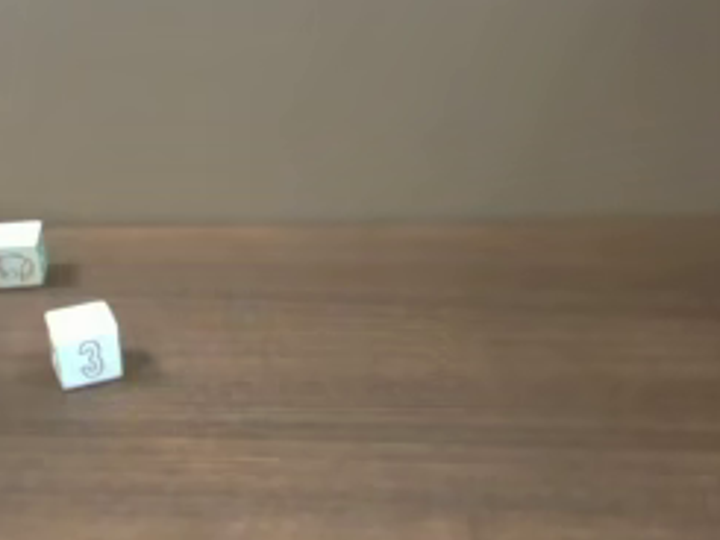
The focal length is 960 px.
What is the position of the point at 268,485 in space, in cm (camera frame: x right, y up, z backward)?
(-3.8, -8.9, -39.3)

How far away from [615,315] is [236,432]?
225mm

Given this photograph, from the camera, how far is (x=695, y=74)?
0.62 metres

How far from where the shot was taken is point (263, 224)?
63.2cm

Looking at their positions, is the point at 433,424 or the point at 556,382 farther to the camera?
the point at 556,382

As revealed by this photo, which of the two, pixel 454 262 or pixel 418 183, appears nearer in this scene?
pixel 454 262

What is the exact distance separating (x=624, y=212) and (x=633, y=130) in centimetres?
5.8

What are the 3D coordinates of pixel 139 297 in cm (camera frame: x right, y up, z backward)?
(-12.6, -1.6, -53.5)

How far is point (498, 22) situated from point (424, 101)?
0.07m

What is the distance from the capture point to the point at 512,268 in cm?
58.0

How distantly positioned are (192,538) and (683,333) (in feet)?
0.94

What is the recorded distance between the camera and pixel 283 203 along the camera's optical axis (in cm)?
63.7

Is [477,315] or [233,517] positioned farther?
[477,315]

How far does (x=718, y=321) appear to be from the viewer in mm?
527

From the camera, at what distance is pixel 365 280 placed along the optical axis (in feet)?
1.85

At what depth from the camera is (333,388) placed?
1.510ft

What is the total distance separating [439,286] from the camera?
1.832ft

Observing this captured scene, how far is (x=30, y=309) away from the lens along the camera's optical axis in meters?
0.52

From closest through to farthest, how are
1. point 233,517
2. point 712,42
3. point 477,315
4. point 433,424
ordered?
1. point 233,517
2. point 433,424
3. point 477,315
4. point 712,42

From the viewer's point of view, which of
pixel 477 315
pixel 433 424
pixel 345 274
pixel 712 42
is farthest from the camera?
pixel 712 42

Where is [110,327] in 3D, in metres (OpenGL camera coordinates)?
(-0.121, -0.028, -0.451)

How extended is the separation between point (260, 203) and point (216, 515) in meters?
0.29

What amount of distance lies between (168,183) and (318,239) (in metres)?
0.11
